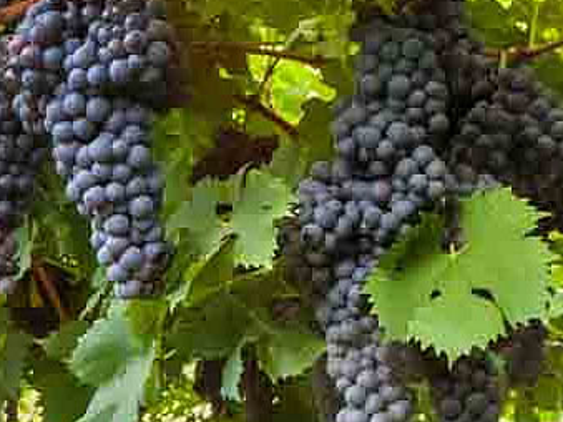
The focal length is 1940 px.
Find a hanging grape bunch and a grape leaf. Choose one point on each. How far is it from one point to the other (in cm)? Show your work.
Hanging grape bunch: pixel (389, 190), depth ≈ 128.3 cm
Grape leaf: pixel (464, 278), depth ≈ 126.3 cm
Gap in the image plane ≈ 7.5 cm
Depth gap = 128.3 - 126.3 = 2.0 cm
Total distance = √(gap in the image plane² + depth gap²) = √(7.5² + 2.0²) = 7.8 cm
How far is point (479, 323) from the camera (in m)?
1.244
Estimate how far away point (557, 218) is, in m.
1.365
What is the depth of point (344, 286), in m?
1.304
